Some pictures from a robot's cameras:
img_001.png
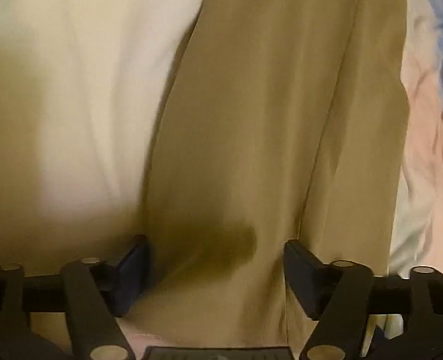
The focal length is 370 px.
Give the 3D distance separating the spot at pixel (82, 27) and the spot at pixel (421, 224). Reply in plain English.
About 0.423 meters, straight-line.
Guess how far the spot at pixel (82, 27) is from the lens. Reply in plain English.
Approximately 0.137 meters.
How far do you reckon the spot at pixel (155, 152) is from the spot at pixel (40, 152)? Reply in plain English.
They're about 0.055 meters apart.
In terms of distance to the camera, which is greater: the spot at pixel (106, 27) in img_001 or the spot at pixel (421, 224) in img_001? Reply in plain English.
The more distant is the spot at pixel (421, 224) in img_001.
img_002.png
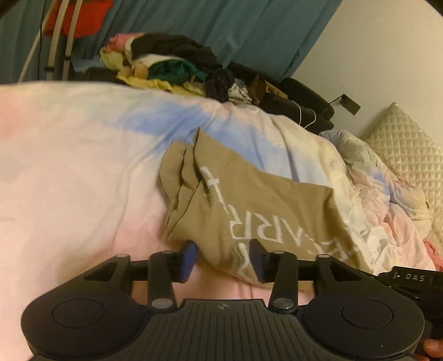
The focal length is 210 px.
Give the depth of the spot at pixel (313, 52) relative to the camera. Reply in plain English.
I'd say 1.395 meters.
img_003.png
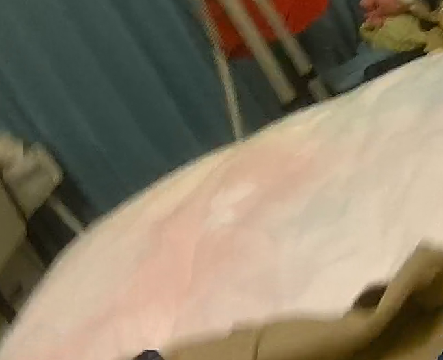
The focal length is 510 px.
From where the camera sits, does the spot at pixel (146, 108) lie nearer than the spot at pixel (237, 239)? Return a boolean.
false
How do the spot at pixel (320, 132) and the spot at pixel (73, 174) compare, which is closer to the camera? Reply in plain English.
The spot at pixel (320, 132), I think.
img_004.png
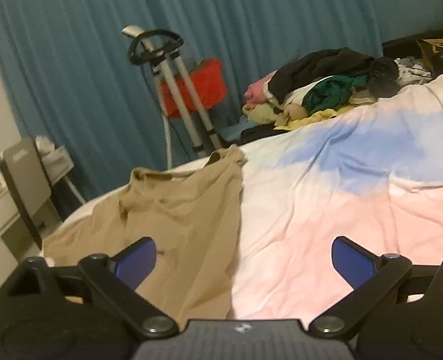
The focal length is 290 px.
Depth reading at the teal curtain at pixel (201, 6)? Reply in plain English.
1.463 meters or so.
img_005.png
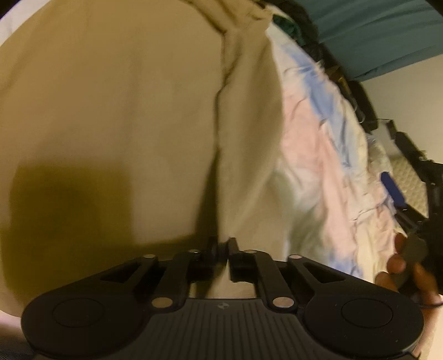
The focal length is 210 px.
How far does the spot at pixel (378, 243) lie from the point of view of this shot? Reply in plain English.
The camera is 0.634 meters from the spot at pixel (378, 243).
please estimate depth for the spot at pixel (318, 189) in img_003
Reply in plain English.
I'd say 0.430 meters.
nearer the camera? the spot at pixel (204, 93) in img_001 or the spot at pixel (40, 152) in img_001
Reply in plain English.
Closer: the spot at pixel (40, 152) in img_001
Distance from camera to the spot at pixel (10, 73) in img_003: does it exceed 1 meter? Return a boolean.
true
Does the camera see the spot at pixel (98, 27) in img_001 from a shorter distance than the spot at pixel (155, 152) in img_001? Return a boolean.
true
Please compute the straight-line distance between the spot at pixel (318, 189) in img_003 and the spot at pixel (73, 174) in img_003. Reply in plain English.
1.747 meters or so.
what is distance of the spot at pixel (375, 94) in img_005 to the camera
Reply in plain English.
It's 1.408 meters away.
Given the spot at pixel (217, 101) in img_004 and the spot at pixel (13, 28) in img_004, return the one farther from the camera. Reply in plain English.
The spot at pixel (13, 28) in img_004 is deeper.
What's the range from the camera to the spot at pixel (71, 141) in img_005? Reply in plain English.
The spot at pixel (71, 141) in img_005 sits about 0.105 meters away.
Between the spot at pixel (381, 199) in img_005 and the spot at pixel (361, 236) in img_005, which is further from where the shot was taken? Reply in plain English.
The spot at pixel (381, 199) in img_005 is farther.
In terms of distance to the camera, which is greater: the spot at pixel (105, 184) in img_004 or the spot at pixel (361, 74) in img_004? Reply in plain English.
The spot at pixel (105, 184) in img_004 is deeper.
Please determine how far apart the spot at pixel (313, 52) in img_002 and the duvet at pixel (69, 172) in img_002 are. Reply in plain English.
roughly 1.984 meters
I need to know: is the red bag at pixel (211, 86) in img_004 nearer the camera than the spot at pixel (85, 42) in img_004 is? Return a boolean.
true
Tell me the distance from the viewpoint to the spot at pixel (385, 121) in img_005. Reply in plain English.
Estimated at 1.334 meters.
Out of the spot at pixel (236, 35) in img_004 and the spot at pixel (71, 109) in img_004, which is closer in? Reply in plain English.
That's the spot at pixel (236, 35) in img_004.
